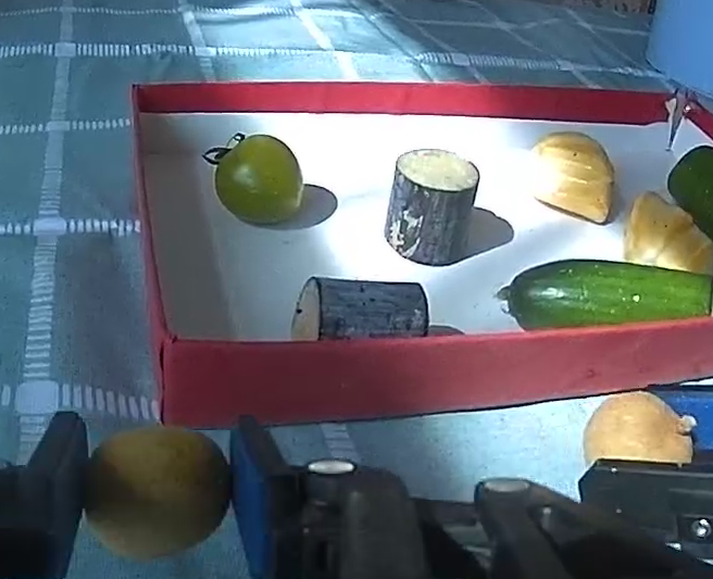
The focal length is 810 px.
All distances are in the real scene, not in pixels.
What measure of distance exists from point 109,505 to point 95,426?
0.314 feet

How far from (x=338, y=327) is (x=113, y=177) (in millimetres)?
166

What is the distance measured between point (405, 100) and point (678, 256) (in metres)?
0.15

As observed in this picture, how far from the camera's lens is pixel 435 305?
295 mm

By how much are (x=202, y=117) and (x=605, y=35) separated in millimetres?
445

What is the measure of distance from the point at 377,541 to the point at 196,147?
30.0 cm

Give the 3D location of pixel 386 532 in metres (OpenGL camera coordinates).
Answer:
(0.004, -0.027, -0.089)

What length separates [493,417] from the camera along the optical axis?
0.25 meters

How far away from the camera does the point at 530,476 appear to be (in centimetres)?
23.3

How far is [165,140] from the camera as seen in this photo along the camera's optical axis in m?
0.36

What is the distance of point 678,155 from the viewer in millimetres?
446

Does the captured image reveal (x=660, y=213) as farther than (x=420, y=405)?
Yes

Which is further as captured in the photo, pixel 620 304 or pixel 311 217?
pixel 311 217

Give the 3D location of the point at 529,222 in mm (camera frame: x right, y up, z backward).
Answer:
(79, 29, -358)

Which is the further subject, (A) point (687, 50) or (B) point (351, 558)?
(A) point (687, 50)

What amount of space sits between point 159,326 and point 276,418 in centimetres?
4.5

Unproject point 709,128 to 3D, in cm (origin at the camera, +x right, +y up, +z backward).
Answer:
(20.3, 8.4, -42.0)

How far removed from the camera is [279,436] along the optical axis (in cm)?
23.1

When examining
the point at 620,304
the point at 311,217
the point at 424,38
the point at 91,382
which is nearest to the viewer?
the point at 91,382

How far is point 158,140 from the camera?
1.164 feet

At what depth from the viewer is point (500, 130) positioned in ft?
1.34

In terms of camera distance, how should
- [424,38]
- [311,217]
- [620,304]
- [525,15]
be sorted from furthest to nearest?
[525,15] → [424,38] → [311,217] → [620,304]

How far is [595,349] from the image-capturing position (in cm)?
24.9
